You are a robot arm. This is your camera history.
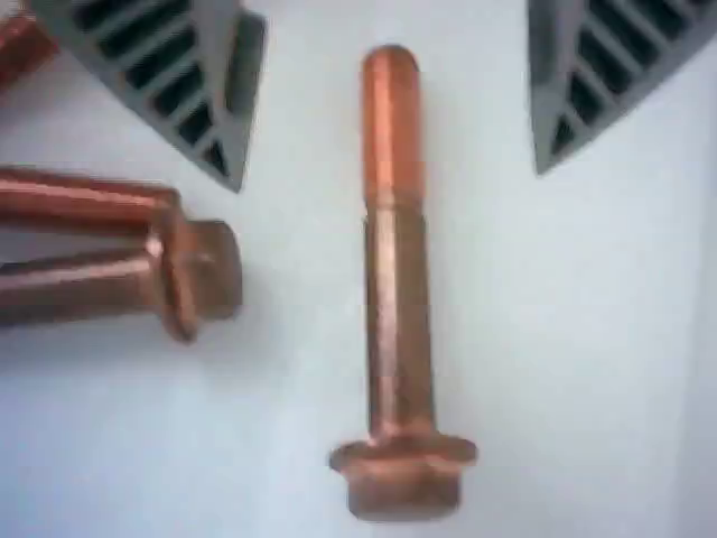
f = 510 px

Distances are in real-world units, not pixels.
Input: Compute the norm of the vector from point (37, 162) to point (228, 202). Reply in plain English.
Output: The straight-line distance between point (37, 162) and point (228, 202) is 6 cm.
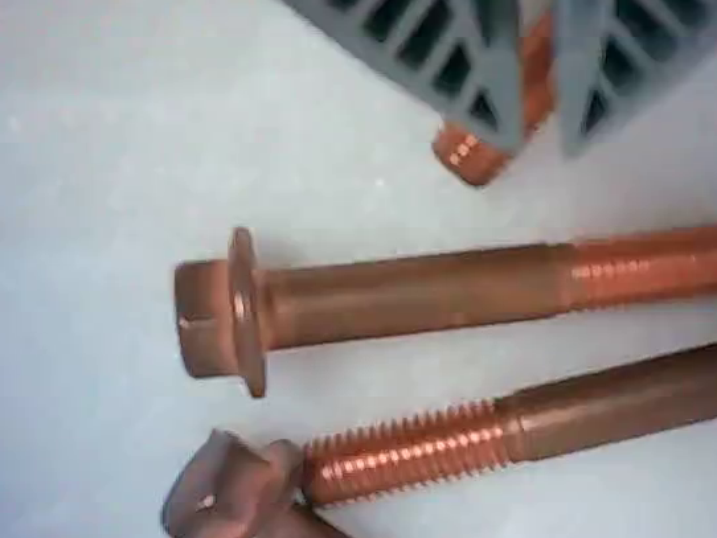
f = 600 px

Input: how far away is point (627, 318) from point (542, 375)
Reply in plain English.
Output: As the crow flies, point (542, 375) to point (627, 318) is 3 cm.
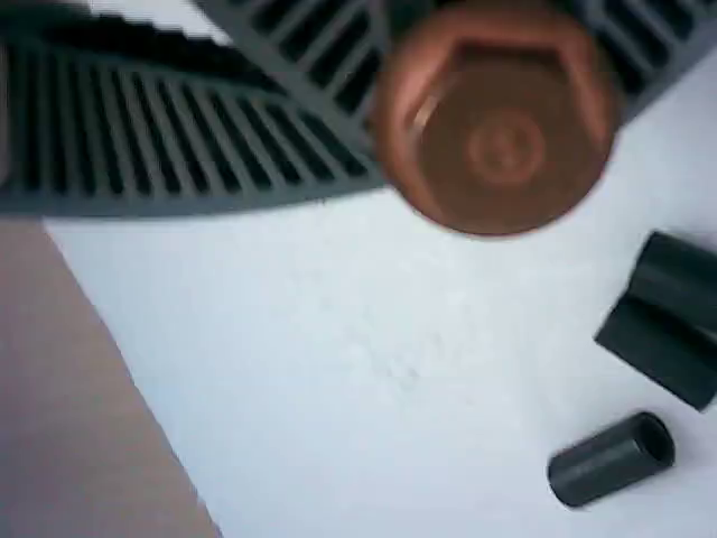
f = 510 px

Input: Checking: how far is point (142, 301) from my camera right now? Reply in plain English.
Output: The z-distance from the camera to point (142, 301) is 24 cm.
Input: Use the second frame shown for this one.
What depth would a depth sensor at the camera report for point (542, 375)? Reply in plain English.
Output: In camera coordinates, point (542, 375) has a depth of 16 cm.
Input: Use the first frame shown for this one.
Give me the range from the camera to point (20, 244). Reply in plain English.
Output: The distance between the camera and point (20, 244) comes out to 17 cm.
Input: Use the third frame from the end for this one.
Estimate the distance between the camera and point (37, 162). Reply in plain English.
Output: The depth at point (37, 162) is 16 cm.
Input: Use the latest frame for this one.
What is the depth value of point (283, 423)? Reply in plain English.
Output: The depth at point (283, 423) is 25 cm.
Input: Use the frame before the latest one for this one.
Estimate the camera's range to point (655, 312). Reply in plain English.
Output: Point (655, 312) has a depth from the camera of 16 cm.
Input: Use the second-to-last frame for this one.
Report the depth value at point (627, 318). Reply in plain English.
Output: The distance between the lens and point (627, 318) is 16 cm.
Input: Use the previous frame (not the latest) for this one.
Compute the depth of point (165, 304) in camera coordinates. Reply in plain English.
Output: The depth at point (165, 304) is 16 cm.
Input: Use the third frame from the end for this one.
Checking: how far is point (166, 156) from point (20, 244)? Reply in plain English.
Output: Taking depth into account, point (166, 156) and point (20, 244) are 6 cm apart.
